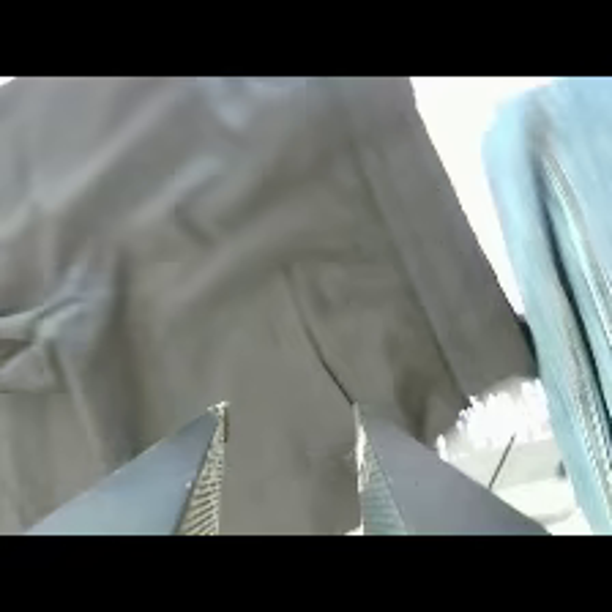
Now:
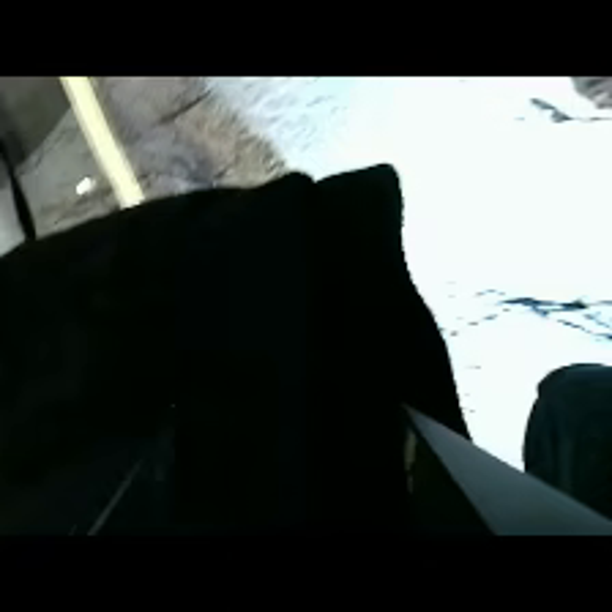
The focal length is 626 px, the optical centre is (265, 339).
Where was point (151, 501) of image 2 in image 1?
on the gripper
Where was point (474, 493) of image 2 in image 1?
on the gripper
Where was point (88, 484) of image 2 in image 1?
on the gripper
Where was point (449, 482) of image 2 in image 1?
on the gripper
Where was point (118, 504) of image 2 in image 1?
on the gripper
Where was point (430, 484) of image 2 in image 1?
on the gripper
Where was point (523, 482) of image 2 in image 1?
on the gripper
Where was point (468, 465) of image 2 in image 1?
on the gripper
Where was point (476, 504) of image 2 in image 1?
on the gripper
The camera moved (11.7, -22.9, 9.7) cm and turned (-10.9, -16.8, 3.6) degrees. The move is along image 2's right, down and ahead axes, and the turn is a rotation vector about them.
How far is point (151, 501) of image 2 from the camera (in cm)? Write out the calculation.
Same point in image 1: it moves with the camera, so can't triangulate
Estimated depth ~ 14.5 cm
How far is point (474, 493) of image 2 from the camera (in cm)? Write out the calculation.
Same point in image 1: it moves with the camera, so can't triangulate
Estimated depth ~ 12.1 cm
